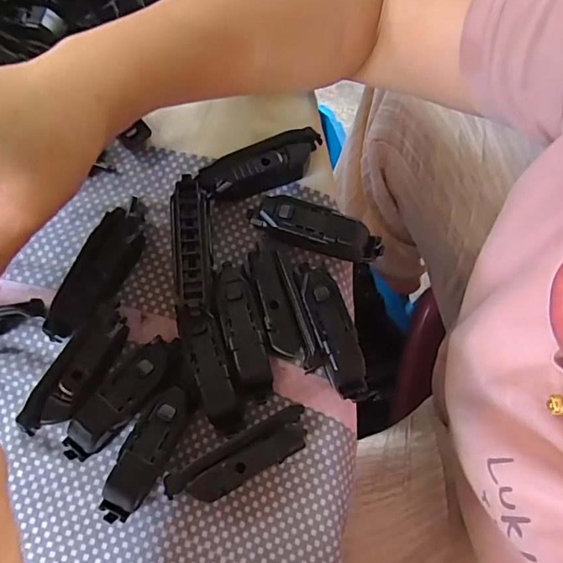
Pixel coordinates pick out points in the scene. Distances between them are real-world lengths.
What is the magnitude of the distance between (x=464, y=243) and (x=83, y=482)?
38.3 centimetres

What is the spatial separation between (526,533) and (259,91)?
0.938 feet

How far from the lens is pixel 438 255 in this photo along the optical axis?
1.582 feet

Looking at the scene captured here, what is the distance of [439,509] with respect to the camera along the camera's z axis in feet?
1.145

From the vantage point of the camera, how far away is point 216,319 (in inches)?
9.86

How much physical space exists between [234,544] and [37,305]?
17.0 cm

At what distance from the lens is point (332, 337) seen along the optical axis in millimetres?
245

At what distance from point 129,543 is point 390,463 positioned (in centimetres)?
22.2

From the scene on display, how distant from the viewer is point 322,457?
0.816 feet

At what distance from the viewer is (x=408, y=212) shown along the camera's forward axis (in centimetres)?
46.5

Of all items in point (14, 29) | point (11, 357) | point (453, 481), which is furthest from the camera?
point (453, 481)

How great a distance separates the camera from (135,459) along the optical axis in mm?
226

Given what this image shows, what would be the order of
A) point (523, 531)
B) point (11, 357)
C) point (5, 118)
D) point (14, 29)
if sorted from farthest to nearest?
point (14, 29) > point (11, 357) > point (523, 531) > point (5, 118)

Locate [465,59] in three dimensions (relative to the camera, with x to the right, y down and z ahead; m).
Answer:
(0.102, -0.122, 0.263)

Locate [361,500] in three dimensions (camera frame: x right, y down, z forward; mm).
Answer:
(58, 158, 325)

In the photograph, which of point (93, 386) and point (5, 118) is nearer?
point (5, 118)

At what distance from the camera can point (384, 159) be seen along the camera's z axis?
0.443 m

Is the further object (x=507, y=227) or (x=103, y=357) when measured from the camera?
(x=507, y=227)

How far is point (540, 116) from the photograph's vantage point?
0.253 meters

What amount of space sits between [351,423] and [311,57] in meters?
0.221

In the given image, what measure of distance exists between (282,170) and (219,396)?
136mm

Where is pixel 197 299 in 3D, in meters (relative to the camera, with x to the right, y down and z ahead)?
(-0.044, 0.010, 0.243)
